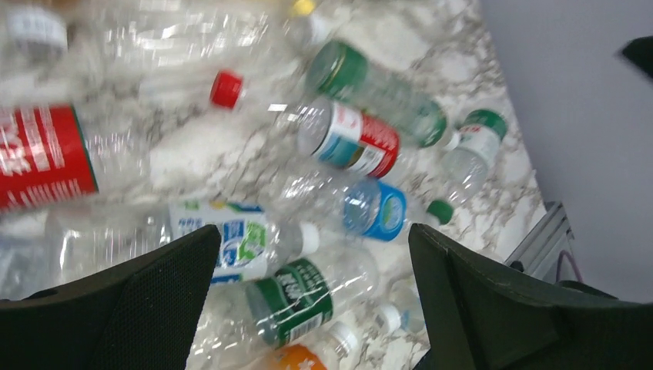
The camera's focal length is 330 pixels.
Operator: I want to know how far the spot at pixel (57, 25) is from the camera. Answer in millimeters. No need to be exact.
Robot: ~221 mm
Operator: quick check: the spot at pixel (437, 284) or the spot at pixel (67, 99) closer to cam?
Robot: the spot at pixel (437, 284)
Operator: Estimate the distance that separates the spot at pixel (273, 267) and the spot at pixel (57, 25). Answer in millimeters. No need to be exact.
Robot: ~226 mm
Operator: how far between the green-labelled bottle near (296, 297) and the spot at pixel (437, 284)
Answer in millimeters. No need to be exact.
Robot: ~185 mm
